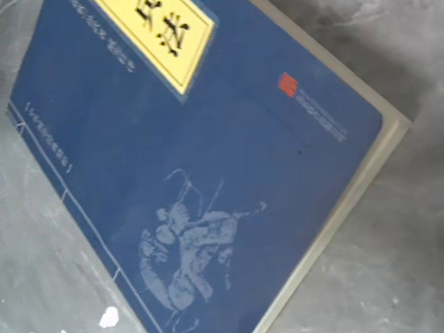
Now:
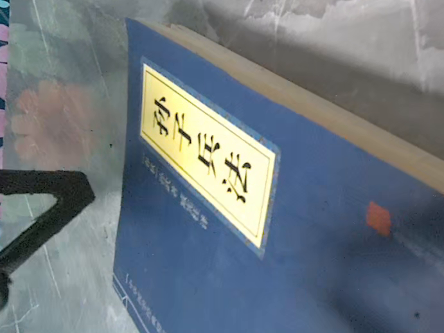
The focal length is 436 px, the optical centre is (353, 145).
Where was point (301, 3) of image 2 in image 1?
out of view
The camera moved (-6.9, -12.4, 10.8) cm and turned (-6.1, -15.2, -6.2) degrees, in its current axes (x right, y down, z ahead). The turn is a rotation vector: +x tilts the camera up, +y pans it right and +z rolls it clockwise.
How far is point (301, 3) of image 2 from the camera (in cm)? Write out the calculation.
In image 1: out of view, so can't triangulate
Depth ≈ 14.8 cm
